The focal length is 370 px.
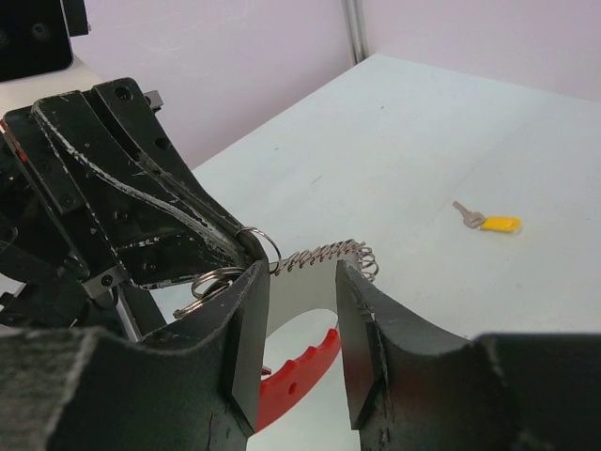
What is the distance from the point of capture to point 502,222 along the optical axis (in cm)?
44.2

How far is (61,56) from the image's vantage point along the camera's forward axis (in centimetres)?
18.5

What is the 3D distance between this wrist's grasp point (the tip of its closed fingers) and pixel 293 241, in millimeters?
381

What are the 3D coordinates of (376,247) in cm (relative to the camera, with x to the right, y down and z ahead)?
(9.4, 2.6, 48.3)

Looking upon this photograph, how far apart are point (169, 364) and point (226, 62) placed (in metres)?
0.777

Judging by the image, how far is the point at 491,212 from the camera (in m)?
0.473

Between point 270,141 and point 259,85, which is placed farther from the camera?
point 259,85

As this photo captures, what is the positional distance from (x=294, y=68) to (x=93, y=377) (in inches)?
34.36

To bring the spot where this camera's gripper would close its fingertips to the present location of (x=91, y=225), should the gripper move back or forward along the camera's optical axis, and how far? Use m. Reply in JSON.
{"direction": "forward", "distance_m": 0.039}

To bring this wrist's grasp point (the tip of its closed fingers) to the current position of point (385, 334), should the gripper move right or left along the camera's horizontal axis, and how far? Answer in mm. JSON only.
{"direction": "right", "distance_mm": 18}

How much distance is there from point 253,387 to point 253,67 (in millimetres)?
768

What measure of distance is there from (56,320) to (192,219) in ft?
1.109

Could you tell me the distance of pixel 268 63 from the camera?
0.780 metres

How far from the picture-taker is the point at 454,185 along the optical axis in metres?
0.522

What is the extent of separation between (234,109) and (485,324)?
25.02 inches

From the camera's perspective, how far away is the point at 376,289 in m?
0.110

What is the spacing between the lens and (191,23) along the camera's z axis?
65.5 cm

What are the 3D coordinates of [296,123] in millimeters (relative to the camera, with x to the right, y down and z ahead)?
(-17, -212, 750)

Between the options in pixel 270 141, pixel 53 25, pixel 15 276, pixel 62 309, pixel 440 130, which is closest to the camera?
pixel 53 25

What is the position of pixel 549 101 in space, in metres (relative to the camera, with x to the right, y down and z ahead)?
(0.401, -0.207, 0.594)

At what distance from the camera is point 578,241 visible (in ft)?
1.355

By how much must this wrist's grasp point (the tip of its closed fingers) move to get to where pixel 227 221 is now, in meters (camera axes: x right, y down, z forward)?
(-0.031, -0.020, 0.005)

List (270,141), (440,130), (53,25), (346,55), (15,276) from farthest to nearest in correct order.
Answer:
(346,55), (270,141), (440,130), (15,276), (53,25)

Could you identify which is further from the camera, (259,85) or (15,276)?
(259,85)

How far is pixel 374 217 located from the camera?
521mm

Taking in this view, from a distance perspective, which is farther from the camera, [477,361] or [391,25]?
[391,25]

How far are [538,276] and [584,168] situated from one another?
0.195m
